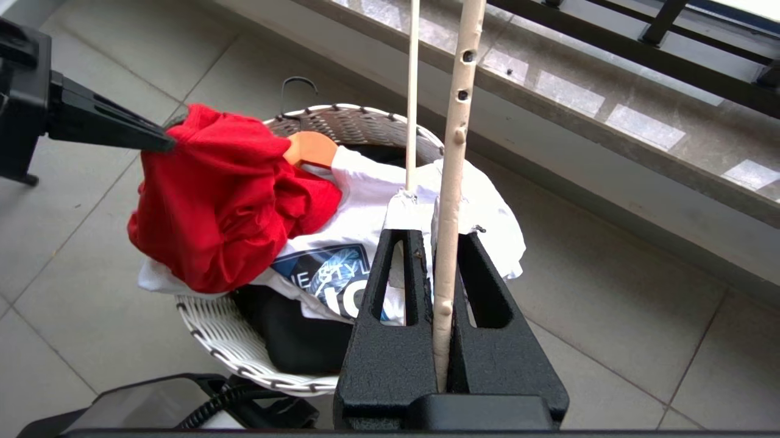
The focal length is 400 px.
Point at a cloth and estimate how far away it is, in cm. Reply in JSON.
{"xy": [228, 201], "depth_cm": 39.1}
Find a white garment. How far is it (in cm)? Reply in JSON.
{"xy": [323, 260], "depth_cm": 44.2}
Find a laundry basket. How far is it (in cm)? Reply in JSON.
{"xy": [358, 125], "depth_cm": 52.2}
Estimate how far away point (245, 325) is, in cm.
53.2
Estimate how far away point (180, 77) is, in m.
1.009
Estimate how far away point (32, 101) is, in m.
0.242
